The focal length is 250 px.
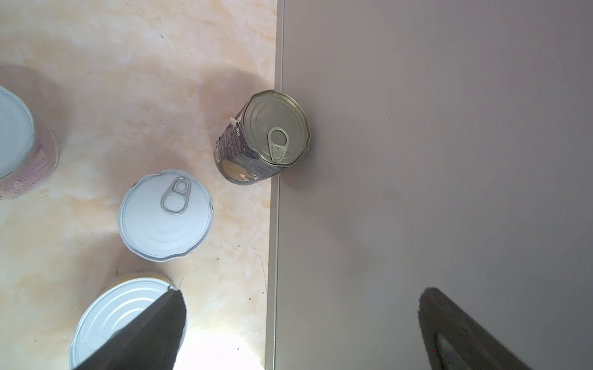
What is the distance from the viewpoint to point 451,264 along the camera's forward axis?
0.15 metres

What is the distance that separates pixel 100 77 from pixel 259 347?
1.091 ft

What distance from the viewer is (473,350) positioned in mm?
69

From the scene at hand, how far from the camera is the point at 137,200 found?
8.29 inches

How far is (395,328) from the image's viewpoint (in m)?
0.18

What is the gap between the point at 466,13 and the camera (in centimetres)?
14.3

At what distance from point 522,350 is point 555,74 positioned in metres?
0.12

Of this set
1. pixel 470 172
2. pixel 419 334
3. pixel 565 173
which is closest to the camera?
pixel 565 173

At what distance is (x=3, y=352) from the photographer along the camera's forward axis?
0.21 metres

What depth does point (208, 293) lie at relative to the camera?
0.28m

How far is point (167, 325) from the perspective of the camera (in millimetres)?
90

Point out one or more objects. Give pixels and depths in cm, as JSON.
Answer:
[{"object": "tall dark can", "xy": [271, 133], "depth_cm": 23.3}]

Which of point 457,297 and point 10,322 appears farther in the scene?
point 10,322

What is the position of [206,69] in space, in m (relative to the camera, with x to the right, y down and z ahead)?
(-0.119, -0.145, 0.318)

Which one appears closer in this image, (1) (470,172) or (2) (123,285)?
(1) (470,172)

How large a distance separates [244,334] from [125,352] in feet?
0.84

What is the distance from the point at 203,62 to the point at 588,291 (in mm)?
376

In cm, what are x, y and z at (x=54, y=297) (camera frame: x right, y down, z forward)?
(-20.6, 8.9, 22.3)
